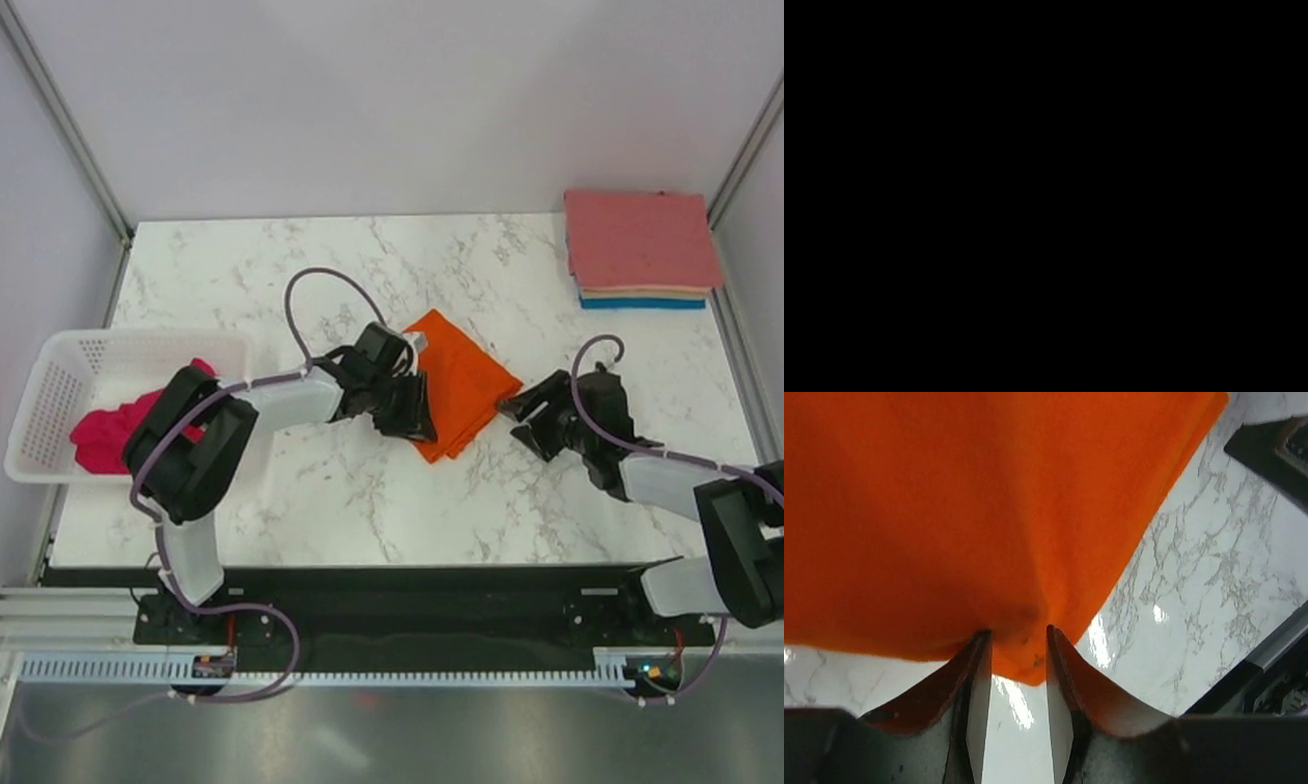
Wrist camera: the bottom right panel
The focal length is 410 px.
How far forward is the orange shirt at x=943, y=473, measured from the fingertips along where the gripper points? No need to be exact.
3 centimeters
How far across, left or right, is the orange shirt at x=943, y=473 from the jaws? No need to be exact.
Left: 2 centimeters
